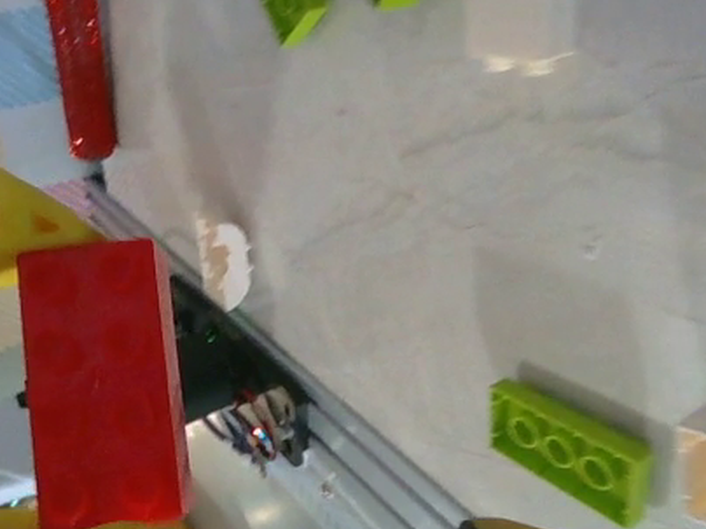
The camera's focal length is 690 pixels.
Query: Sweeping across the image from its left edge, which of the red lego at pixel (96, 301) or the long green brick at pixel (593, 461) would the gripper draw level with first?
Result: The red lego.
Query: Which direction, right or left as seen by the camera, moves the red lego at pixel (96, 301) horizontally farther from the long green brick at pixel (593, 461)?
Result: Left.
